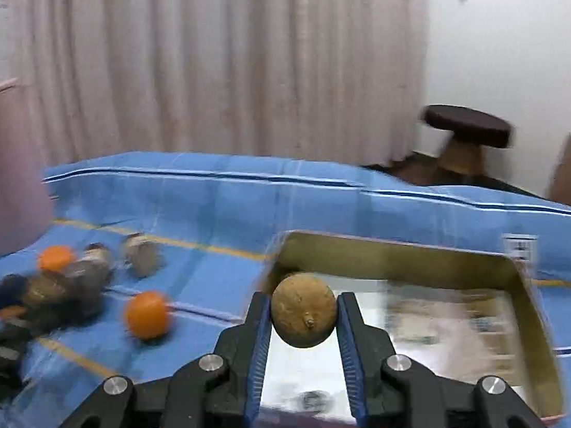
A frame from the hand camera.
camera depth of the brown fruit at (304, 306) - 11.0 cm
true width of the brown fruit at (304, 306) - 2.5 cm
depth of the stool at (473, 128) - 158.0 cm
